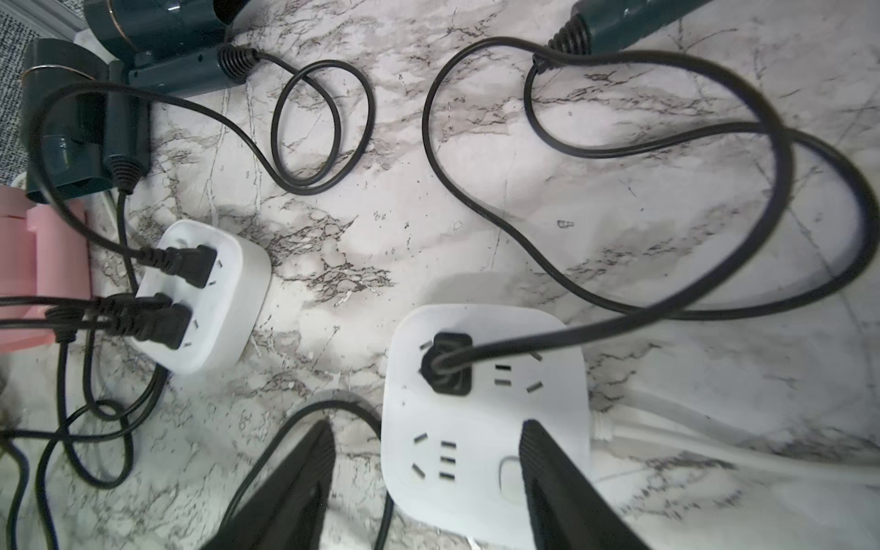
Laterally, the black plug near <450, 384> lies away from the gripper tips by 0.4 inches right.
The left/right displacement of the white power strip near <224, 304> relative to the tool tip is 5.7 inches left.
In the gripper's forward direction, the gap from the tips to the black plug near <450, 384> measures 2.0 inches.
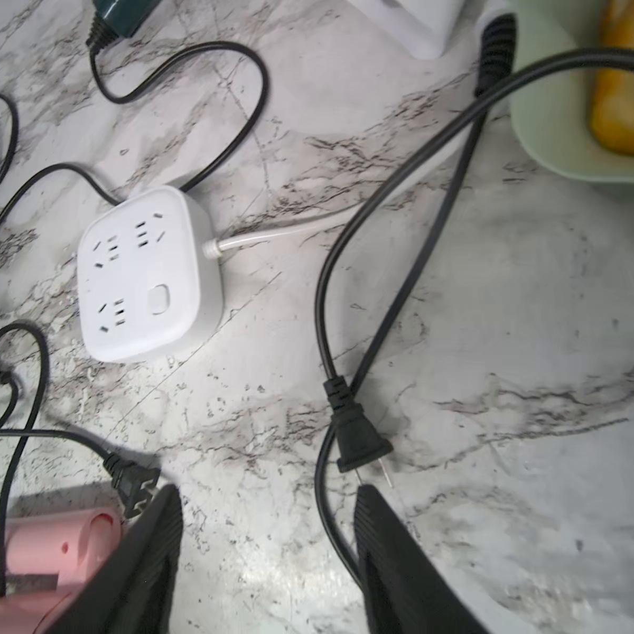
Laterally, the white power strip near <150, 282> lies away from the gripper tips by 3.0 inches left.
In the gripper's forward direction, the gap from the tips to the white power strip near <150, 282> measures 5.6 inches.
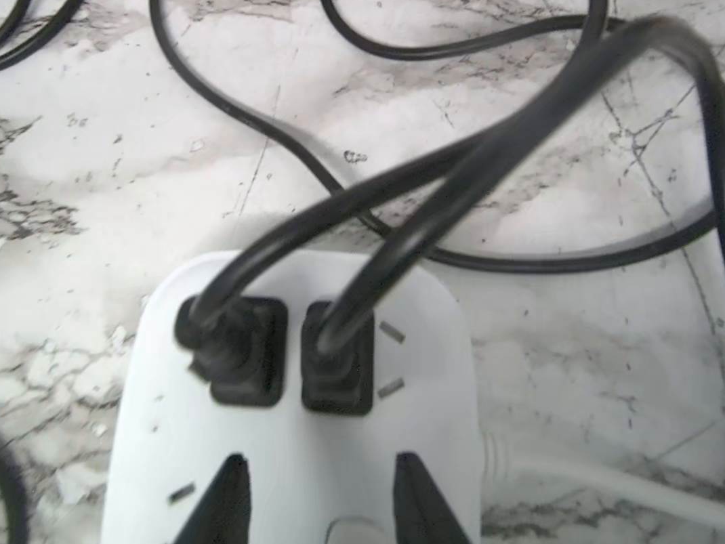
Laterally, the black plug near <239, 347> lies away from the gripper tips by 0.8 inches left.
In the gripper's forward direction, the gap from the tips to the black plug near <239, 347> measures 0.9 inches.
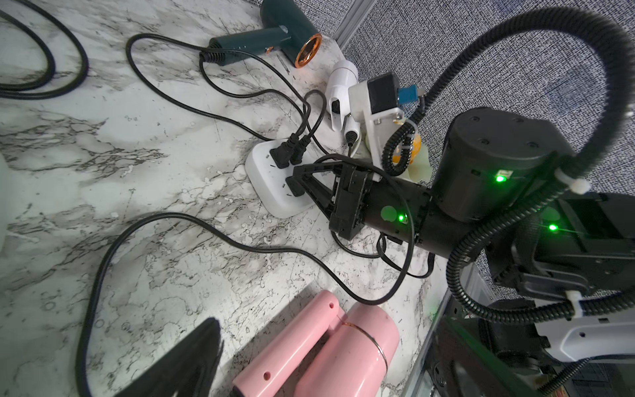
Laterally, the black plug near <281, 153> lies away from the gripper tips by 2.0 inches left.
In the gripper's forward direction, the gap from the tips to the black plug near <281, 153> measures 7.9 inches.
